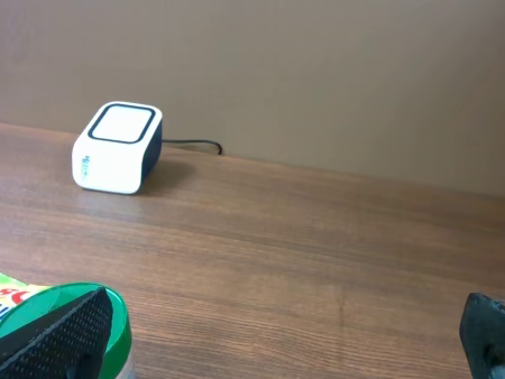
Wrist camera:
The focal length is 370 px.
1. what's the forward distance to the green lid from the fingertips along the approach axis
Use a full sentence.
Measured along the approach axis, the fingertips are short of the green lid by 8.9 cm.
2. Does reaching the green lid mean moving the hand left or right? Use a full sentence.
Aligning the TCP with the green lid requires a shift to the left.
